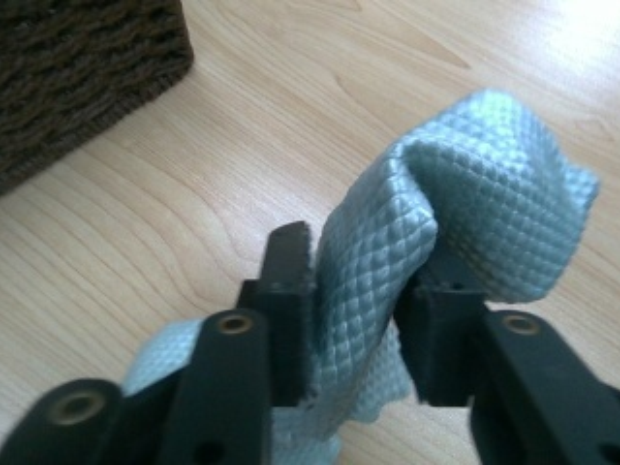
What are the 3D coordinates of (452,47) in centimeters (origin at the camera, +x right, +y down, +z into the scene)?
(8.1, -10.5, 23.7)

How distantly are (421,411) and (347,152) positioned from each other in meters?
0.124

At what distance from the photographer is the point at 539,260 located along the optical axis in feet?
0.280

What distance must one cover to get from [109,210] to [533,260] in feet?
0.593

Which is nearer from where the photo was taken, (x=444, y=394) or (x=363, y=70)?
(x=444, y=394)

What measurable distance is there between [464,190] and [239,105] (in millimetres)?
166

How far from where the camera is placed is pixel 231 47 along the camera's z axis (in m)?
0.233

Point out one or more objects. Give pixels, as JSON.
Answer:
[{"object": "blue cloth", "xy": [444, 208]}]

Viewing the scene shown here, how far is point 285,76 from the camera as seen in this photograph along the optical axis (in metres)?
0.228

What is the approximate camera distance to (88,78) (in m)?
0.186

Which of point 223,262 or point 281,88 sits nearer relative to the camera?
point 223,262

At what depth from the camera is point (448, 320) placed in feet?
0.239

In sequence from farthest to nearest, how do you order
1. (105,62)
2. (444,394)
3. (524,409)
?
(105,62)
(444,394)
(524,409)

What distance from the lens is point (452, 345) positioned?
7.4cm

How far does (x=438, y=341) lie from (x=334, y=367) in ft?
0.073

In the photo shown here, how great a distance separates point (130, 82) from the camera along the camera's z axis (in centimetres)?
20.2

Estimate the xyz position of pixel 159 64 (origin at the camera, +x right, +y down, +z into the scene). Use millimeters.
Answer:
(-74, -83, 208)

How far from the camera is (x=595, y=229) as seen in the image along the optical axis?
0.663 feet
